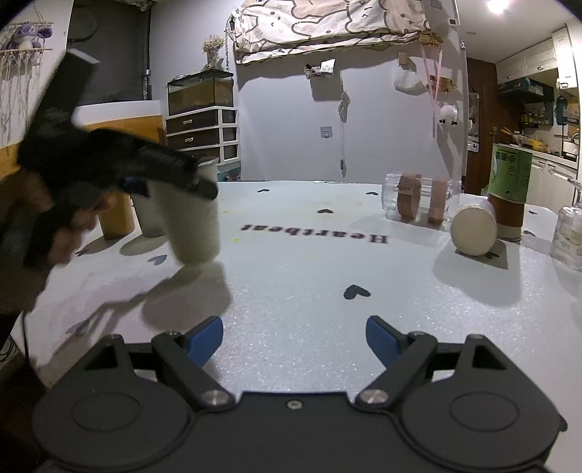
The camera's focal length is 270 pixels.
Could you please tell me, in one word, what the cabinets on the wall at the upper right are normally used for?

Storage

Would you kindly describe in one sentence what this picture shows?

A dark gripper with blue-tipped fingers is in front of a white table with small dark heart shapes on it, where several cup-like and cylindrical objects stand, while a blurry hand and a dark device are at the left and a room with white cabinets is in the background.

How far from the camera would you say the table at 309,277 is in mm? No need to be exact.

275 millimetres

